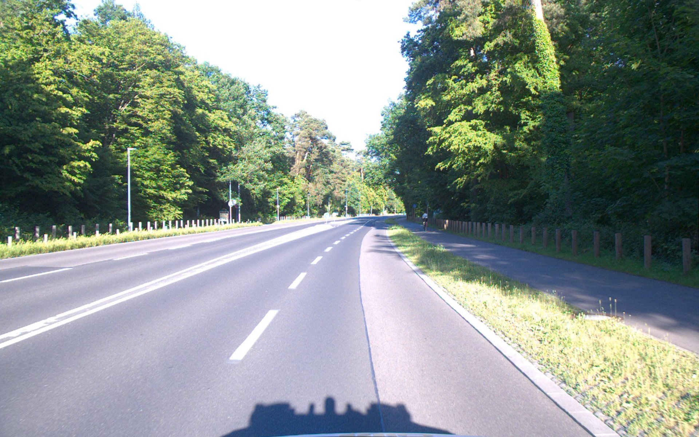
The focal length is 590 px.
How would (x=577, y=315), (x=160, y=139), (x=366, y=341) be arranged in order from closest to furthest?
(x=366, y=341) → (x=577, y=315) → (x=160, y=139)

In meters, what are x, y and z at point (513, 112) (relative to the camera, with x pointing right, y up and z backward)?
(10.28, 6.31, -38.13)

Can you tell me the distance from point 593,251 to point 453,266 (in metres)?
5.64

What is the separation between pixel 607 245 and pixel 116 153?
40.0 m

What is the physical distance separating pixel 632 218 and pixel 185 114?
1750 inches

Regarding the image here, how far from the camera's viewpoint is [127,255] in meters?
19.1

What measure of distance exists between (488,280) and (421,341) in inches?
234

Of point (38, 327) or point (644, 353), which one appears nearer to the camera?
point (644, 353)

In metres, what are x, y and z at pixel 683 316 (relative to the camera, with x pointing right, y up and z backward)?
(4.66, -1.37, -8.35)

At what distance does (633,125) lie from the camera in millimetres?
17681

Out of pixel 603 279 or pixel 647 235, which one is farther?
pixel 647 235

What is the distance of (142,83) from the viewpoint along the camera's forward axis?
46.1 meters

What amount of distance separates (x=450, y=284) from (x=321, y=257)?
305 inches

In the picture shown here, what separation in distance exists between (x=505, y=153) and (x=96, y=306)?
102 feet

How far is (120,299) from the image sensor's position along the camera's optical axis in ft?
32.8

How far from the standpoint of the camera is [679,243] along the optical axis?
45.5ft

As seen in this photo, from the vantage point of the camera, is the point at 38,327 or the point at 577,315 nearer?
the point at 38,327

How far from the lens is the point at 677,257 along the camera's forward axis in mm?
14138

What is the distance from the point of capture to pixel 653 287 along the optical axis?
37.4ft

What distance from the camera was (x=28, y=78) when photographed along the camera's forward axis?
31968 millimetres

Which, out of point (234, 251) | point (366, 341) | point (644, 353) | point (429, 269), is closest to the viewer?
point (644, 353)

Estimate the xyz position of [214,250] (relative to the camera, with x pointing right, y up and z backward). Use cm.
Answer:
(-541, -129, -2259)

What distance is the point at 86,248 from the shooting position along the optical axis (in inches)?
885
